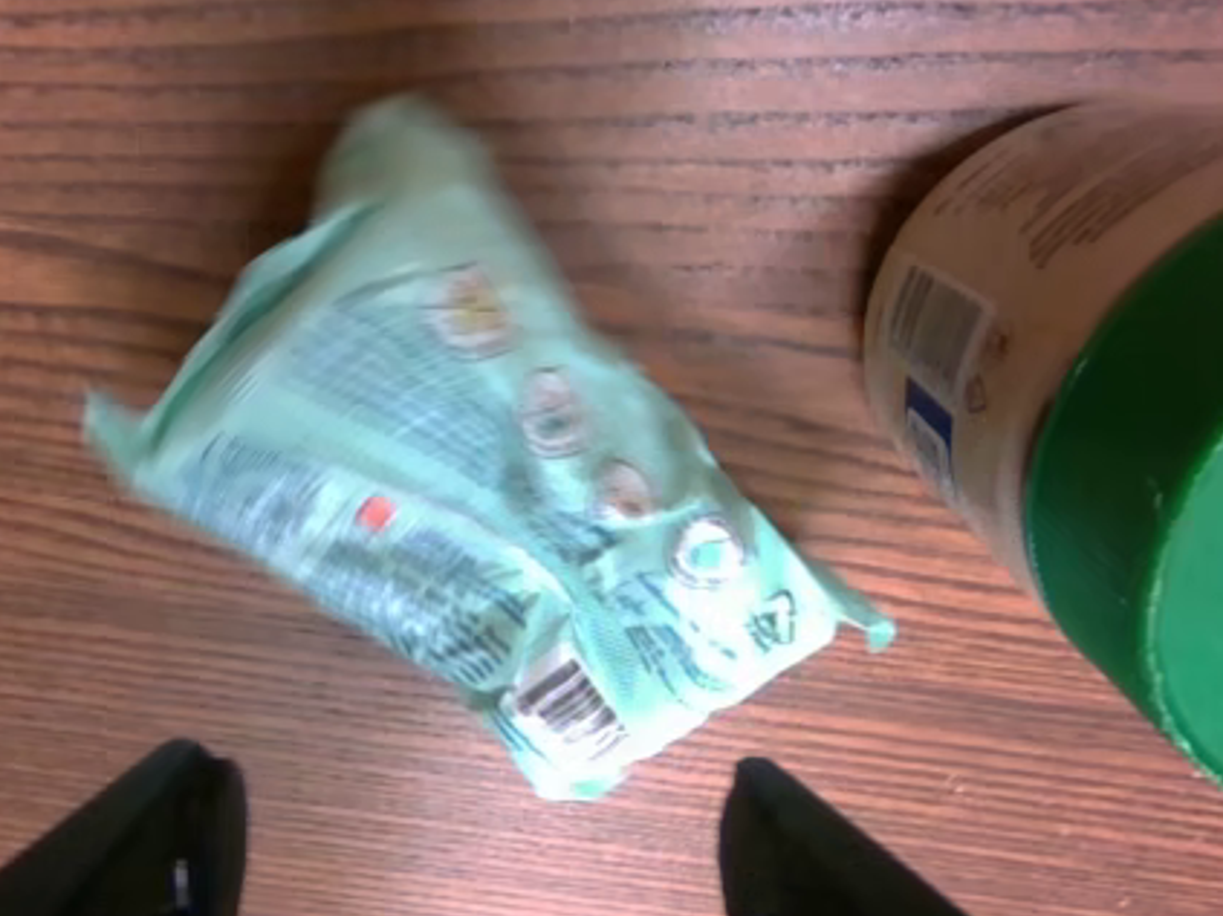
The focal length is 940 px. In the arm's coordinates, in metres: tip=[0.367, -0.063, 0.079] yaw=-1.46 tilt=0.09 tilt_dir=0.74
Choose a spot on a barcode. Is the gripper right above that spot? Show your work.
Barcode: at (935, 322)
Where the gripper would land: (489, 596)
Offset right in the image ≈ 0.060 m
Offset up in the image ≈ 0.038 m
Image right, in the arm's axes = (cos(yaw), sin(yaw)) = (cos(-1.46), sin(-1.46)) = (0.111, -0.994)
Image up, in the arm's axes = (-sin(yaw), cos(yaw)) = (0.994, 0.111)
Move = offset right × image right + offset up × image up = 0.060 × (0.111, -0.994) + 0.038 × (0.994, 0.111) = (0.044, -0.055) m
Goal = tip + move = (0.367, -0.063) + (0.044, -0.055) = (0.411, -0.118) m
Distance to move = √(0.044² + (-0.055)²) = 0.070 m
Lined up (within 0.02 m)? 0.070 ≥ 0.02, so no
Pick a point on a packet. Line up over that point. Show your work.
Packet: at (403, 431)
Where the gripper would land: (489, 596)
Offset right in the image ≈ -0.013 m
Offset up in the image ≈ 0.023 m
Image right, in the arm's axes = (cos(yaw), sin(yaw)) = (cos(-1.46), sin(-1.46)) = (0.111, -0.994)
Image up, in the arm's axes = (-sin(yaw), cos(yaw)) = (0.994, 0.111)
Move = offset right × image right + offset up × image up = -0.013 × (0.111, -0.994) + 0.023 × (0.994, 0.111) = (0.021, 0.015) m
Goal = tip + move = (0.367, -0.063) + (0.021, 0.015) = (0.388, -0.048) m
Distance to move = √(0.021² + 0.015²) = 0.026 m
Lined up to begin with (within 0.02 m)? 0.026 ≥ 0.02, so no
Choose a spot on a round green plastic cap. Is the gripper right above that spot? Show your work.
Round green plastic cap: at (1212, 510)
Where the gripper would land: (489, 596)
Offset right in the image ≈ 0.063 m
Offset up in the image ≈ 0.034 m
Image right, in the arm's axes = (cos(yaw), sin(yaw)) = (cos(-1.46), sin(-1.46)) = (0.111, -0.994)
Image up, in the arm's axes = (-sin(yaw), cos(yaw)) = (0.994, 0.111)
Move = offset right × image right + offset up × image up = 0.063 × (0.111, -0.994) + 0.034 × (0.994, 0.111) = (0.041, -0.059) m
Goal = tip + move = (0.367, -0.063) + (0.041, -0.059) = (0.408, -0.122) m
Distance to move = √(0.041² + (-0.059)²) = 0.072 m
Lined up (within 0.02 m)? 0.072 ≥ 0.02, so no
